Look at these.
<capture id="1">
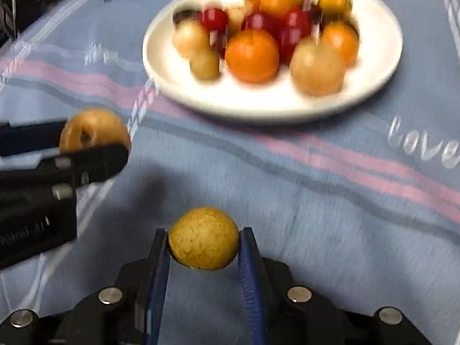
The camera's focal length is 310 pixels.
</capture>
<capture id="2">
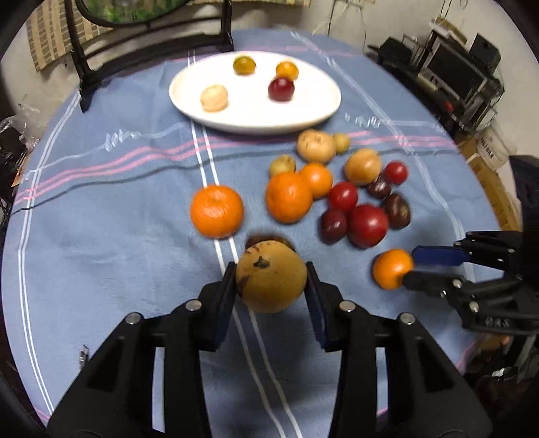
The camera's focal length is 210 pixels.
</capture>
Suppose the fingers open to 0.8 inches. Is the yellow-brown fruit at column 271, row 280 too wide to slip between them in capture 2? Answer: Yep.
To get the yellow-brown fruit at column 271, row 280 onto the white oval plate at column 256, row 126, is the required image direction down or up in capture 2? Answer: up
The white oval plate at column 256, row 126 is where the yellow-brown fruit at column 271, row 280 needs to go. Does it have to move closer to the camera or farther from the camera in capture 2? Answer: farther
